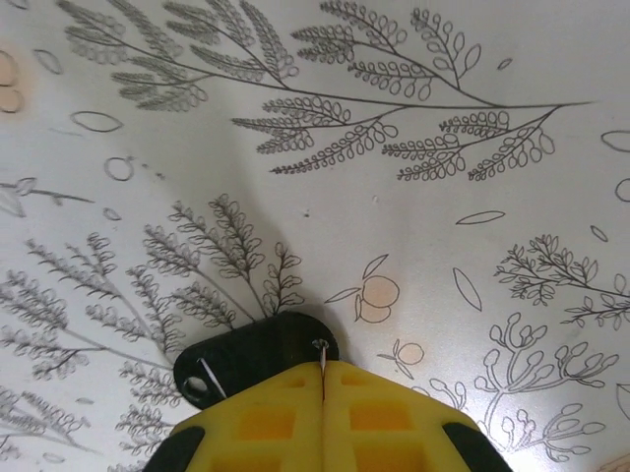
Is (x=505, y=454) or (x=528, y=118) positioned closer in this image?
(x=528, y=118)

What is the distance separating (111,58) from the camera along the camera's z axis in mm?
81

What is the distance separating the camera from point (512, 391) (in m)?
0.104

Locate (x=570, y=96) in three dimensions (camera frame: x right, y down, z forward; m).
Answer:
(0.053, -0.029, 0.080)

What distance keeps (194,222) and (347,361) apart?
54 mm

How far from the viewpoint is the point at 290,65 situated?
0.080 metres

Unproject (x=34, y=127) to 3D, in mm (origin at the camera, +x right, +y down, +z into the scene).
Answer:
(-65, -25, 87)

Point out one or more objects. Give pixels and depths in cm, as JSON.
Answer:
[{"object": "black-headed key", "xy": [247, 361], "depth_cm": 10.0}]

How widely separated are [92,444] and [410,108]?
13.4 centimetres

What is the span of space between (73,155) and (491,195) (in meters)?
0.097

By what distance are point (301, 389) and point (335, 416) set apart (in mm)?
12

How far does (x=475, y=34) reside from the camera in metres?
0.077

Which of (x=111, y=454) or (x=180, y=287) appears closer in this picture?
(x=180, y=287)

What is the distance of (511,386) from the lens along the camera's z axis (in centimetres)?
10.4

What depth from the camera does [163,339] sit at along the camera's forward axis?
0.104m

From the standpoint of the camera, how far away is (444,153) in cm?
8.5

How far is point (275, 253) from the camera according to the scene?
94 millimetres

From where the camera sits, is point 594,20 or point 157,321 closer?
point 594,20
